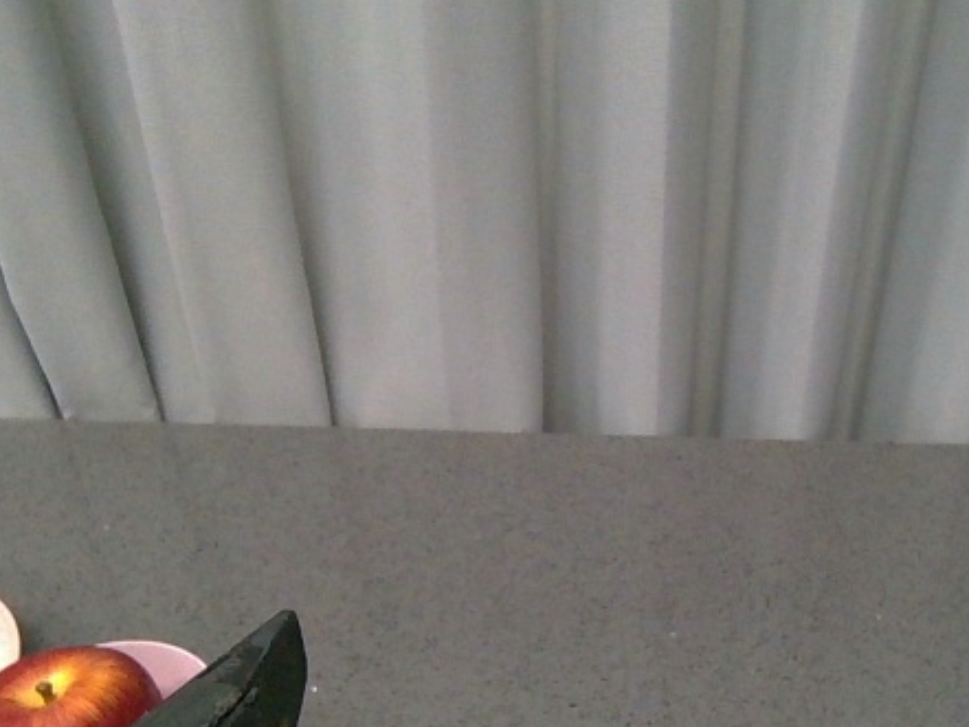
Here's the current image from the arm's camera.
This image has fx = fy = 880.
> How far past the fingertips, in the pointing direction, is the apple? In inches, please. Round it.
around 7 inches
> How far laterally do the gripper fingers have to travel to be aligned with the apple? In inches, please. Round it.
9 inches left
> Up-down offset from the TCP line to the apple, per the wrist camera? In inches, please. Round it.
8 inches down
